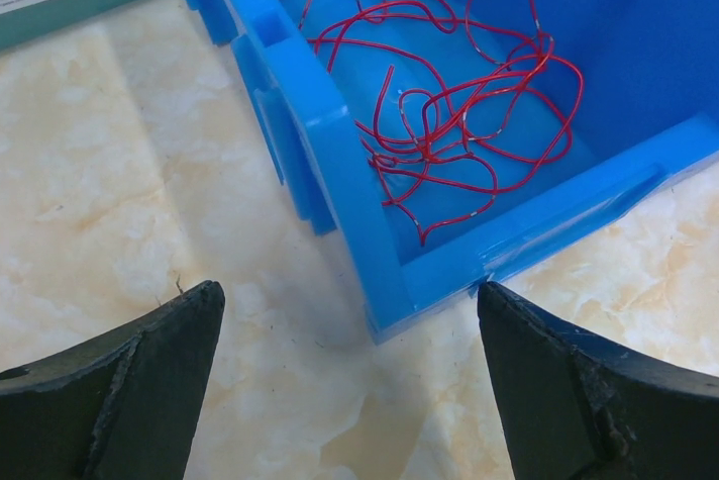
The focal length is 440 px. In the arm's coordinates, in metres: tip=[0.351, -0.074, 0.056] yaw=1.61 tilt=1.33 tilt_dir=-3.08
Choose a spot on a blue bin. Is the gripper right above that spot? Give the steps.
Blue bin: pixel (669, 51)
Spot straight below the gripper: (347, 294)
Gap right in the picture ≈ 0.119 m
Gap up in the picture ≈ 0.081 m
Picture right, in the arm's axes = (cos(yaw), sin(yaw)) = (cos(1.61), sin(1.61)) = (-0.039, 0.999)
Picture up, in the arm's axes = (-sin(yaw), cos(yaw)) = (-0.999, -0.039)
Move = gap right · picture right + gap up · picture up = 0.119 · (-0.039, 0.999) + 0.081 · (-0.999, -0.039) = (-0.086, 0.116) m
Goal = tip + move = (0.351, -0.074) + (-0.086, 0.116) = (0.265, 0.042) m
Distance to move = √((-0.086)² + 0.116²) = 0.144 m
Lined up (within 0.02 m)? 0.144 ≥ 0.02, so no
